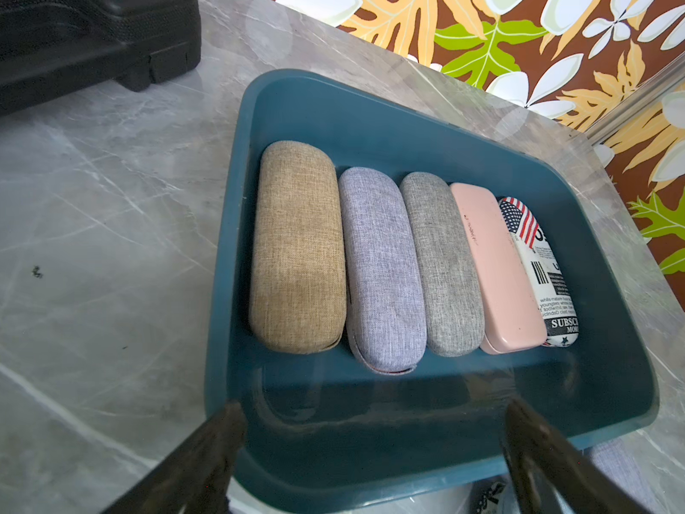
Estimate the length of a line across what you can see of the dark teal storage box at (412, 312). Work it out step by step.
Real size ≈ 24.8 cm
Edge pixels: (363, 92), (451, 486)
Apparent size = √((451 - 363)² + (486 - 92)²) = 404 px
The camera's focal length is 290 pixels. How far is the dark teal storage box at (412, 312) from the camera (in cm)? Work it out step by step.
Depth = focal length · real size / apparent size = 290 · 24.8 / 404 = 17.8 cm
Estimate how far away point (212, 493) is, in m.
0.08
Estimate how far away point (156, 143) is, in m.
0.22
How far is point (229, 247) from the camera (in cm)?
13.5
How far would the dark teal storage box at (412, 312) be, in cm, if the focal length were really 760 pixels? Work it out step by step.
Depth = focal length · real size / apparent size = 760 · 24.8 / 404 = 46.7 cm
